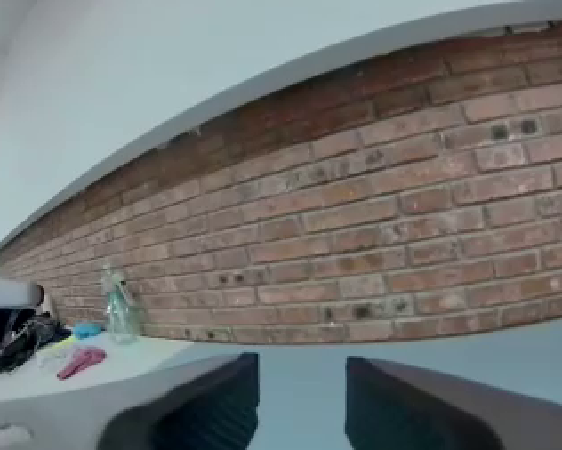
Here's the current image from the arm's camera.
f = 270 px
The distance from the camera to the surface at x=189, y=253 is 0.840 m.
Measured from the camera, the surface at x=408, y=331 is 0.572 m away.
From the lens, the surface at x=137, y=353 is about 0.822 m away.
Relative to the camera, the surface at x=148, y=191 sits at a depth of 0.905 m.
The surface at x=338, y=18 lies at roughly 0.457 m from the camera.
